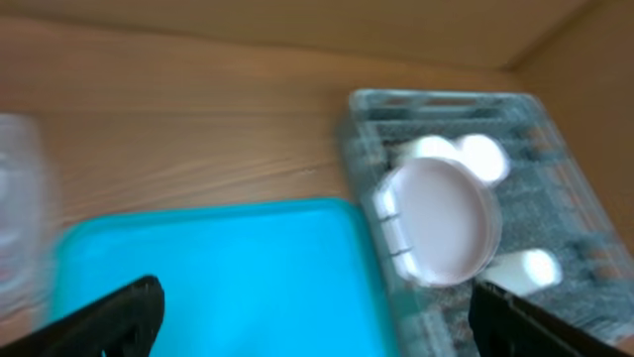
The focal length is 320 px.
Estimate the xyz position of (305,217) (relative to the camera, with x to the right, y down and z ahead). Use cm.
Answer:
(-2.0, 6.2, 52.1)

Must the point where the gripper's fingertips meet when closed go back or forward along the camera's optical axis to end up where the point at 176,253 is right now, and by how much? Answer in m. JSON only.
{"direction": "forward", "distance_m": 0.334}

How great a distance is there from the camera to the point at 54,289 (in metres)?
0.365

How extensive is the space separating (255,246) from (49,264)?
0.798ft

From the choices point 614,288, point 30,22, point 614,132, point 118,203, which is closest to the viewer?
point 118,203

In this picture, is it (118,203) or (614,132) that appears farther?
(614,132)

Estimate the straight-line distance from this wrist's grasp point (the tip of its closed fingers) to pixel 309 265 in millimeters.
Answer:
407

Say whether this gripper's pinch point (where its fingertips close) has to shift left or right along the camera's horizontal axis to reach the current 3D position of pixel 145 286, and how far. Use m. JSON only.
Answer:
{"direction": "left", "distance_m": 0.046}

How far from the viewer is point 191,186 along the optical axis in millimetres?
476

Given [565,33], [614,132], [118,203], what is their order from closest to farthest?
[118,203]
[614,132]
[565,33]

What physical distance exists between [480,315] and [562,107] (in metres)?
0.978

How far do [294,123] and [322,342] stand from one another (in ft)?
1.197

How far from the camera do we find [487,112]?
0.742 meters

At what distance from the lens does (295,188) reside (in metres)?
0.538

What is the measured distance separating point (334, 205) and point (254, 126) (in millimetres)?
195

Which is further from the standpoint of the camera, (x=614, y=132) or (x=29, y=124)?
(x=614, y=132)

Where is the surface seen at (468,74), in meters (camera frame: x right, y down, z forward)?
(0.411, -0.287, 0.878)

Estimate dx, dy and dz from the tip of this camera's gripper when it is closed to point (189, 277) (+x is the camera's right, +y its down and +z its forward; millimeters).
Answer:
(-168, 95, 328)

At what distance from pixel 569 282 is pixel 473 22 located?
590 millimetres

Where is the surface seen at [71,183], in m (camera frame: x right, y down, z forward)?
(-0.325, 0.006, 0.420)

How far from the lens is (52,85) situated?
463mm

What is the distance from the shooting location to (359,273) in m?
0.514

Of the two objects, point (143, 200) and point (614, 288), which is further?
point (614, 288)

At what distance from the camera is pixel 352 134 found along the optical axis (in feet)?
1.825

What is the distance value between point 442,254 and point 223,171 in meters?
0.360

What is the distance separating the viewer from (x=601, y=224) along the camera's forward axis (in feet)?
2.119

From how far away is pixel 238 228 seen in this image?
0.474m
